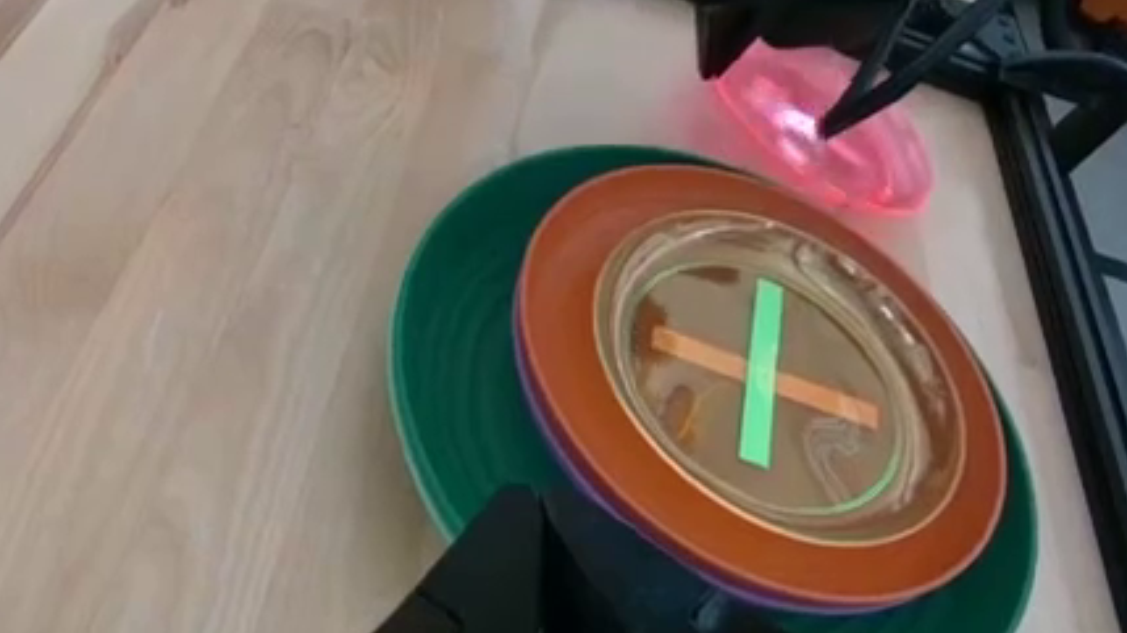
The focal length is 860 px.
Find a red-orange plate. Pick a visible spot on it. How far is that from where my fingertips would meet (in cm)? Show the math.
Where the fingertips would meet: at (531, 514), depth ≈ 10.9 cm
Red-orange plate: at (841, 518), depth ≈ 30.2 cm
Ahead = object depth − fingertip depth = 30.2 − 10.9 = 19.3 cm
Right of the fingertips ≈ 12.9 cm
Down from the fingertips ≈ 3.5 cm
Straight-line distance = √(ahead² + right² + down²) = √(19.3² + 12.9² + 3.5²) = 23.5 cm
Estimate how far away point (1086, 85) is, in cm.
52.4
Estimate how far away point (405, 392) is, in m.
0.28
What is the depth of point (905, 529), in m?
0.30
